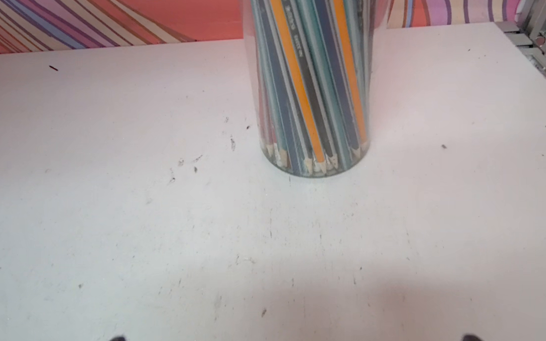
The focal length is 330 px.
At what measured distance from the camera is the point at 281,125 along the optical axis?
21.4 cm

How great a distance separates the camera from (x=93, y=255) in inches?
8.27

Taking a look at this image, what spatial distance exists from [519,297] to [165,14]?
41.7 centimetres

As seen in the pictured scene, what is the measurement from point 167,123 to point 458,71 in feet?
0.882

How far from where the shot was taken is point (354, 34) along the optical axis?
0.169m

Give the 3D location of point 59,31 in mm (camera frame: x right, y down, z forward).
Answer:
(-254, -156, 420)

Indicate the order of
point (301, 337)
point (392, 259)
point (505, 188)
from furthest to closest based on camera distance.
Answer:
point (505, 188) > point (392, 259) > point (301, 337)

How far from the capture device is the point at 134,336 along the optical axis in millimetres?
176

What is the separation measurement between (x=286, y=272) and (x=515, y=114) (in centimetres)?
22.5

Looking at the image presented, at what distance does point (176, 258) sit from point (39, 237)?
9.2cm

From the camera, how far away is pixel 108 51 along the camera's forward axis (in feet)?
1.226

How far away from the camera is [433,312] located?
16.8 centimetres

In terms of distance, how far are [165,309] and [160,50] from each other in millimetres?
272

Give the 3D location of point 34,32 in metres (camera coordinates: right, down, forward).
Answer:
(-0.284, -0.155, 0.422)

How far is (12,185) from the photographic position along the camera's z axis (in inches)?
9.98

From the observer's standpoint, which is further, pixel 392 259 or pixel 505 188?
pixel 505 188

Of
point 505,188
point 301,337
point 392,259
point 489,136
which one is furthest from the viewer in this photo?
point 489,136

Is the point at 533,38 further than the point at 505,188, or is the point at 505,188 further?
the point at 533,38

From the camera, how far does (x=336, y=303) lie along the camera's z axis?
176mm

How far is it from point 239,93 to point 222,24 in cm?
13.9

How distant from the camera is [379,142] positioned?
0.250 metres

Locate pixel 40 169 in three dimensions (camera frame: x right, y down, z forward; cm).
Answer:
(-17.1, -0.1, 26.2)

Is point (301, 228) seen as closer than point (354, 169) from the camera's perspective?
Yes
